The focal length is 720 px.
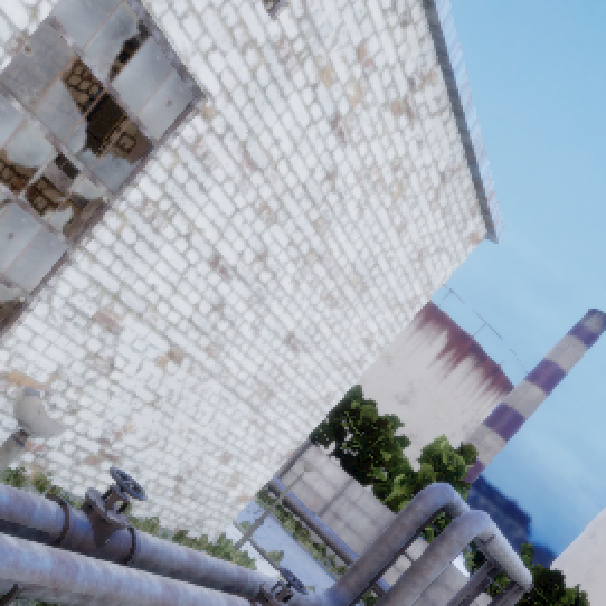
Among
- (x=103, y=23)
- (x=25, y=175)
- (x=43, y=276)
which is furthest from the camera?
(x=103, y=23)

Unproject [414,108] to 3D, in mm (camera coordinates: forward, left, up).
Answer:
(15189, -1974, 3730)

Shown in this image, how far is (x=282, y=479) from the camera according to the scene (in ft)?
124

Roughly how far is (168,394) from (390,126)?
6.79m

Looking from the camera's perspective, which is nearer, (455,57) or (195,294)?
(195,294)

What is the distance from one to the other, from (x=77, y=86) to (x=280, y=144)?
14.6ft

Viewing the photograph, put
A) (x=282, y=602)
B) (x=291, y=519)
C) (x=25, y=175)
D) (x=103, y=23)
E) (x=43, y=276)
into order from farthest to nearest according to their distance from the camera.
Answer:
1. (x=291, y=519)
2. (x=103, y=23)
3. (x=25, y=175)
4. (x=282, y=602)
5. (x=43, y=276)

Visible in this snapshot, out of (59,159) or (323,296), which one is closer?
(59,159)

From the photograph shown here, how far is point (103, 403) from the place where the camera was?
42.4 ft

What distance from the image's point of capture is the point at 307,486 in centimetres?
3714

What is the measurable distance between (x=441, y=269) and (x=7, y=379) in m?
12.1

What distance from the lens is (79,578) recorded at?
7350 mm

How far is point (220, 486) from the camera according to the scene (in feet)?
57.8

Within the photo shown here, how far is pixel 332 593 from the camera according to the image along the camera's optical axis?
17856mm

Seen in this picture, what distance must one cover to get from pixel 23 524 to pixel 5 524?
27cm

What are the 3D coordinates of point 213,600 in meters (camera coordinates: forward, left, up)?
(10.27, 1.34, -4.42)

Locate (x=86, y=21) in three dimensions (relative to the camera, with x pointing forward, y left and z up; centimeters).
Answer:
(1459, 453, 578)

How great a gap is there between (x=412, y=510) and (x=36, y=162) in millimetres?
12405

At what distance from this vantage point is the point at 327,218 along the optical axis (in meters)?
15.0

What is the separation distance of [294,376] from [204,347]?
3.62 meters

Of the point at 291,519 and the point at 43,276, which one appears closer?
the point at 43,276

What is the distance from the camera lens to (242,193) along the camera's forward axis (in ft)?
42.0

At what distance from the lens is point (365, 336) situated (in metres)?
18.8
